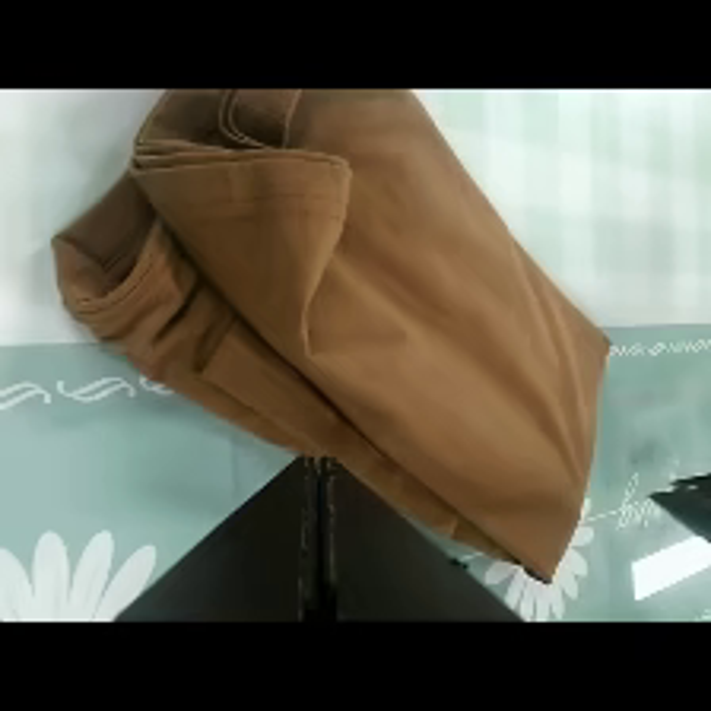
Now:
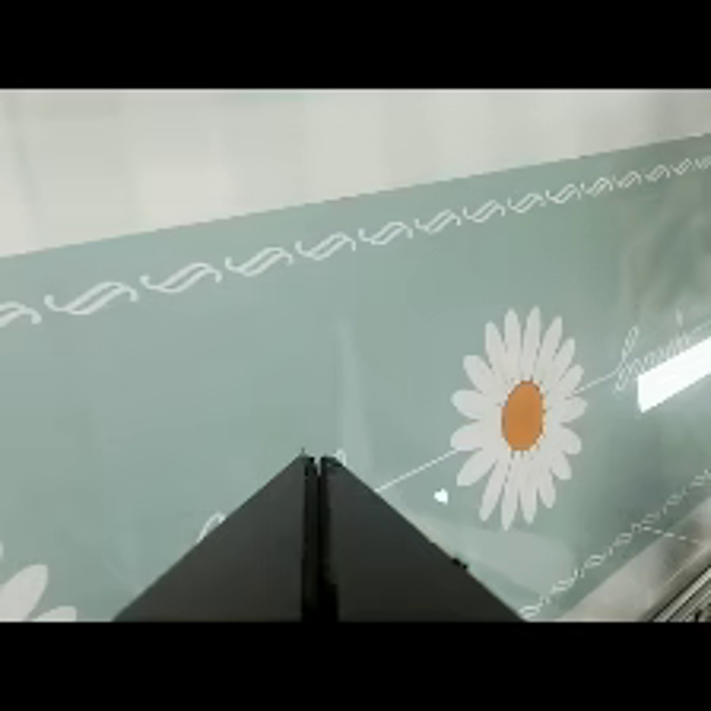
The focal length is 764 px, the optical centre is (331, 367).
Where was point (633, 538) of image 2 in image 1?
hidden
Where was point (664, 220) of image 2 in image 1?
[663, 389]
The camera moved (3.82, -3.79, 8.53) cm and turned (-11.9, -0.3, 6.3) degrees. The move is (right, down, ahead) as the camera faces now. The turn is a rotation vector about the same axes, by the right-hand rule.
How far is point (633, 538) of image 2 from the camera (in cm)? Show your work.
Same point in image 1: hidden, so can't triangulate
Estimated depth: about 49.5 cm
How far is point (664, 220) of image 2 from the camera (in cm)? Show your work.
Same point in image 1: (663, 389)
Lens distortion: small
Without the rotation = (663, 389) rotated by (11.9, 0.3, -6.3) degrees = (666, 191)
Shift in y = 191 - 220 = -29 px
Pixels from centre = 191 - 367 = -176 px
Depth = (focal length * move down - pixels from centre * move ahead) / shift = (764 * (-3.79) - (-176) * 8.53) / (-29) = (-2895.56 - (-1501.28)) / (-29) = -1394.28 / (-29) = 48.1 cm
